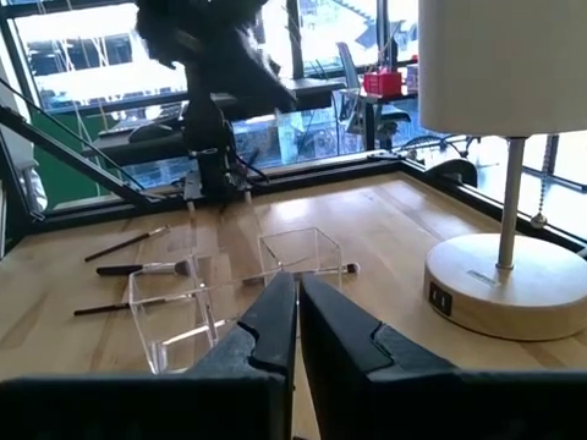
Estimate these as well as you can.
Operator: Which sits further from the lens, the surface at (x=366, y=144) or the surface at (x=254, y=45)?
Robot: The surface at (x=366, y=144).
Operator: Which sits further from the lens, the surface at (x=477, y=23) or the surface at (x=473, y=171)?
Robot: The surface at (x=473, y=171).
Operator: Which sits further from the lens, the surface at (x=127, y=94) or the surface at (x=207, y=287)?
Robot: The surface at (x=127, y=94).
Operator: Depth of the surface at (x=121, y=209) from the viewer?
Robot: Around 71.0 cm.
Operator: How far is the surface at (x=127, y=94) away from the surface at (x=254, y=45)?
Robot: Around 277.6 cm.
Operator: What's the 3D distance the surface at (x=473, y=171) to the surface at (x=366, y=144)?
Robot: Around 238.3 cm.
